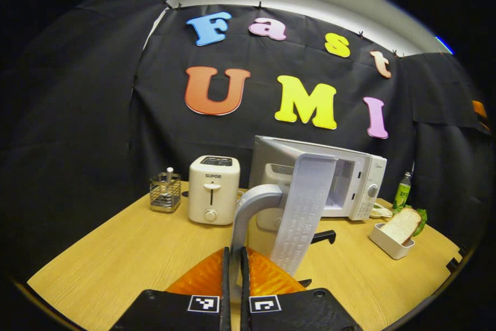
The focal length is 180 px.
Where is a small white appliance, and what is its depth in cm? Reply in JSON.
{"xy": [215, 170], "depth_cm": 38.0}
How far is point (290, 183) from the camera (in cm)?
11.9
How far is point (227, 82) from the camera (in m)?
0.727
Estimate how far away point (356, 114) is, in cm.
75.4
